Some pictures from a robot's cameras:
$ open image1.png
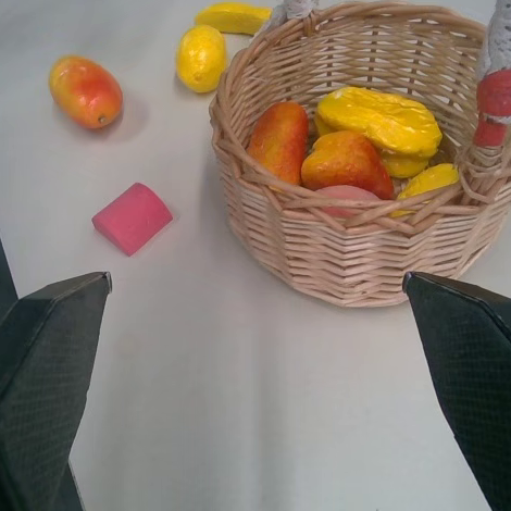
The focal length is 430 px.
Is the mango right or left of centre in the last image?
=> Left.
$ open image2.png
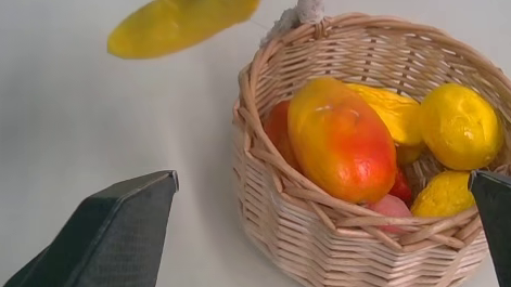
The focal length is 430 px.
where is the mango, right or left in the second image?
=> Right.
